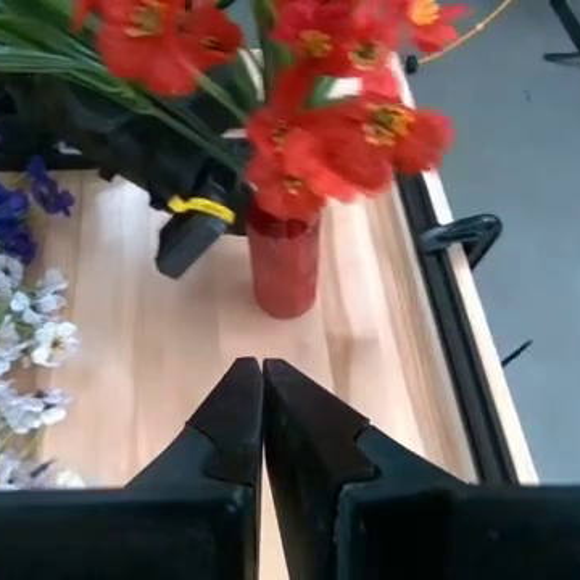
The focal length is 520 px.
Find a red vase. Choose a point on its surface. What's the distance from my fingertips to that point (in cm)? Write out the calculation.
Where the fingertips would meet: at (271, 380), depth ≈ 10.9 cm
Red vase: at (281, 239), depth ≈ 35.9 cm
Ahead = object depth - fingertip depth = 35.9 - 10.9 = 25.0 cm
Right of the fingertips ≈ 3.1 cm
Down from the fingertips ≈ -5.4 cm
Total distance = √(ahead² + right² + down²) = √(25.0² + 3.1² + (-5.4)²) = 25.8 cm
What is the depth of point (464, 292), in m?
0.44
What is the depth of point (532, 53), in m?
2.00
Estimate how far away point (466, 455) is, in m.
0.39
